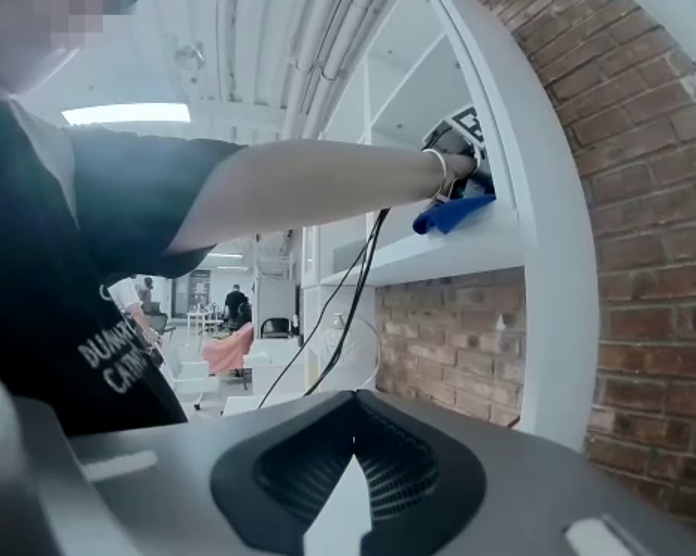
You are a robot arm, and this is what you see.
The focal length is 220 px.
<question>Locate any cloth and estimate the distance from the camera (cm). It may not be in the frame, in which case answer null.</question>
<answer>column 453, row 213, 21.1 centimeters</answer>
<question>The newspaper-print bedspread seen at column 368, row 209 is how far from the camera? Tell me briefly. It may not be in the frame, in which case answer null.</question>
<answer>null</answer>
